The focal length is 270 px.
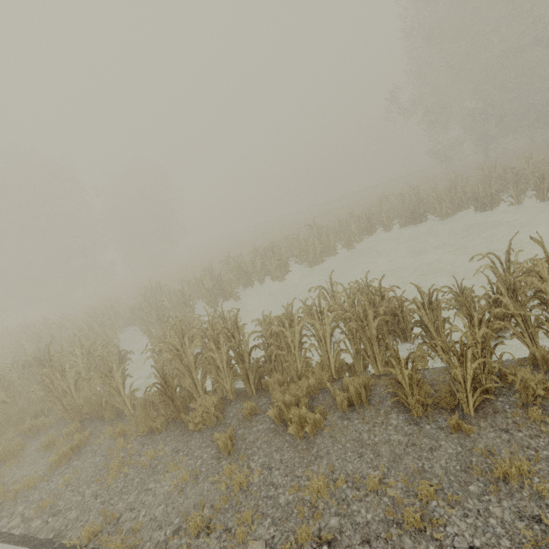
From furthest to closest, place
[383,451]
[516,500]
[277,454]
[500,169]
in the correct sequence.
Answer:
[500,169] > [277,454] > [383,451] > [516,500]

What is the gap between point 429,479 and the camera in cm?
306

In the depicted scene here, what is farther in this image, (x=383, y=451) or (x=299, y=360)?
(x=299, y=360)

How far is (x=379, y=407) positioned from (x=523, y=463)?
176 centimetres

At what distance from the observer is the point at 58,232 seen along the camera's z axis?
3161 cm

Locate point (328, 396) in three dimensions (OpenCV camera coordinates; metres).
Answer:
(1.00, 2.24, 5.04)

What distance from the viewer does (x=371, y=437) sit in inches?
157

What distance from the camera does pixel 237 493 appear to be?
3.87 metres

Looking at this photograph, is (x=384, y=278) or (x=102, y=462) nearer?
(x=102, y=462)

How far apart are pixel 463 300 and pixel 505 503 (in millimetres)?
2218

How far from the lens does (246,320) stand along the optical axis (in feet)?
38.9

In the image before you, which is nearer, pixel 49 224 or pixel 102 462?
pixel 102 462

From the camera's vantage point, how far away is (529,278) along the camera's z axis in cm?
404

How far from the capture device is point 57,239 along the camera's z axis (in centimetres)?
3183

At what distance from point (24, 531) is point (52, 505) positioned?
414mm

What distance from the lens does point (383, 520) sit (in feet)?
9.87

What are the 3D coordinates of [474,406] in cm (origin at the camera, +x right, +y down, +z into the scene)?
(271, 178, 372)

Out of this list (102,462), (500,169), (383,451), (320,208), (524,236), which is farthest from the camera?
(320,208)

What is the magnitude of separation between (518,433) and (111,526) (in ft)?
18.7

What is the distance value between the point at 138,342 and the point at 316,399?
10828 millimetres

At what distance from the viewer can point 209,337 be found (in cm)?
611
